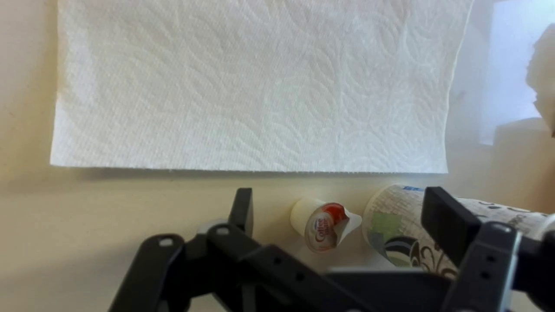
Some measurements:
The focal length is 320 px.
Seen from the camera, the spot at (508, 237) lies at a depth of 11.0 cm.
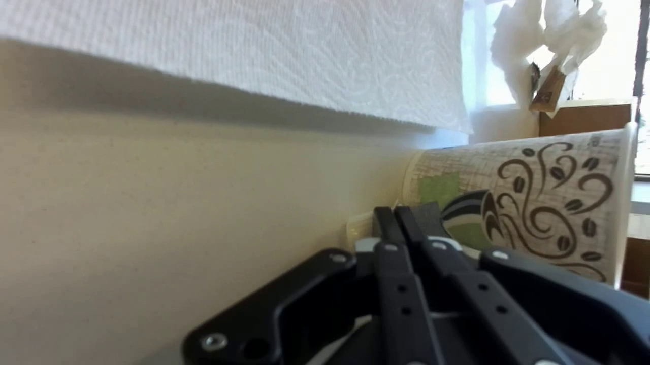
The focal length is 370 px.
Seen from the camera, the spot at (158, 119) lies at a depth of 12.1 cm.
